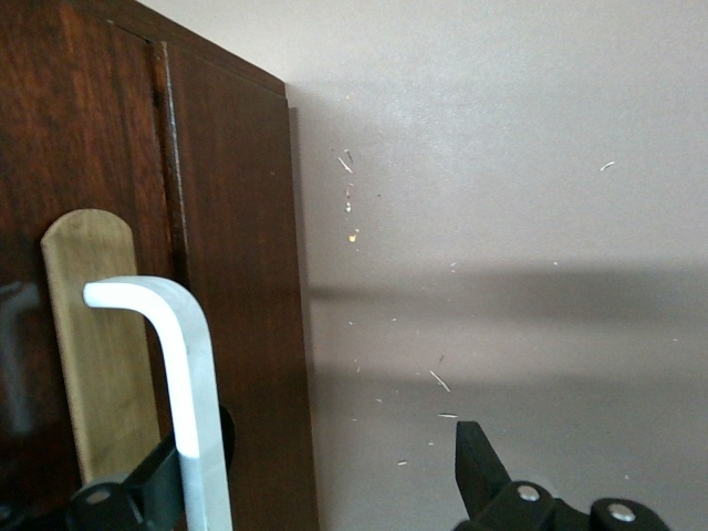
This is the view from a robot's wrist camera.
Q1. How far is the pale wooden strip at (94, 344) from the white loop handle at (183, 377)? Tell me briefly.
A1. approx 0.031 m

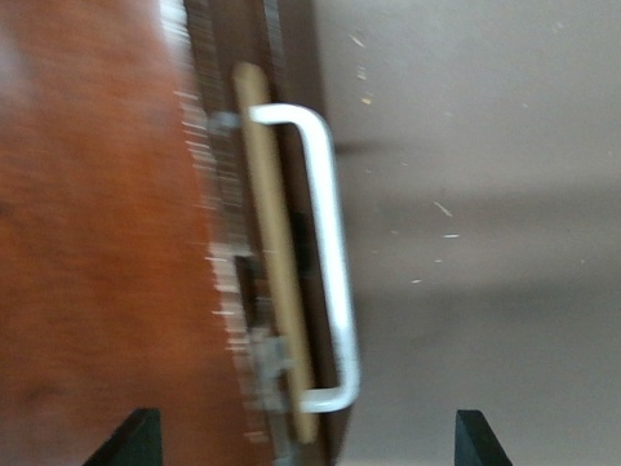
Q2. How far is the thin pale wood strip at (271, 242) from the white loop handle at (329, 254)? Tell me briefly.
A2. approx 0.029 m

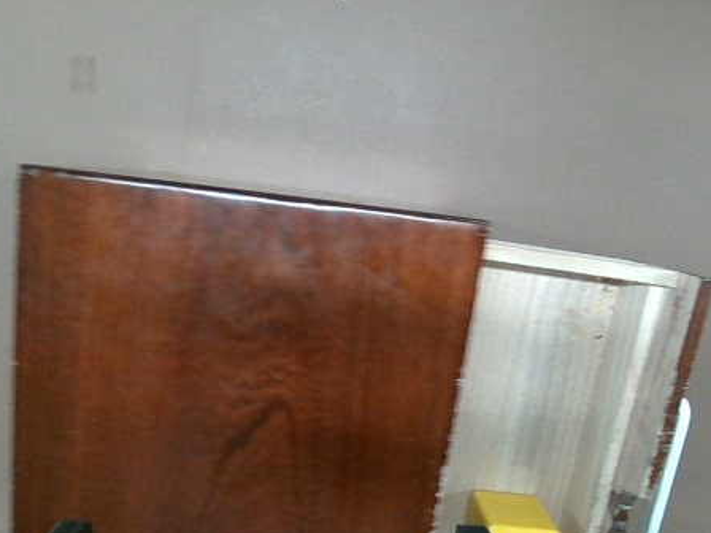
Q3. How far is the point at (164, 292) from the point at (291, 208)? Tell me briefly.
A3. approx 0.085 m

